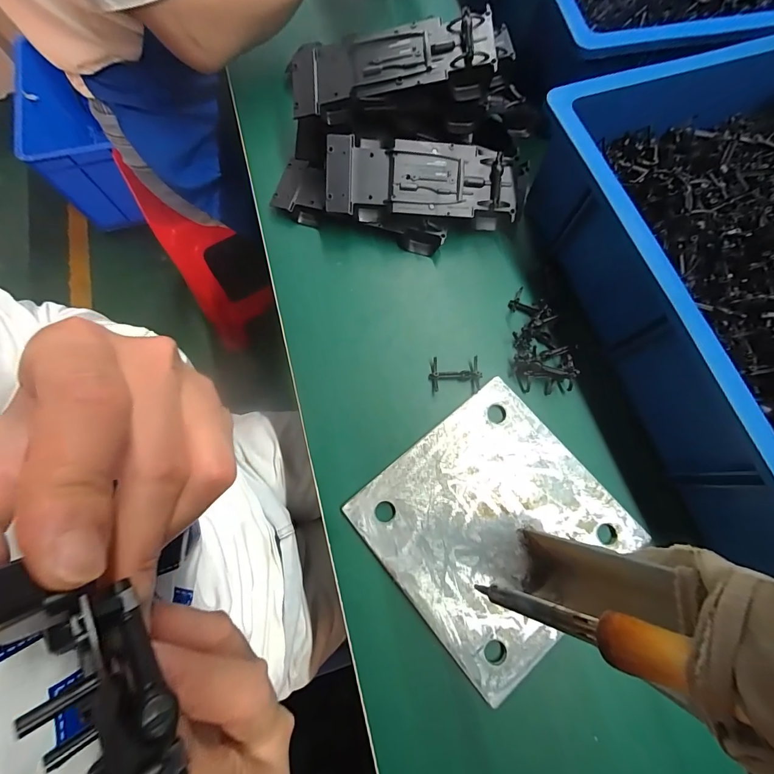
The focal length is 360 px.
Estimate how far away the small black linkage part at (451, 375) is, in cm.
35.4
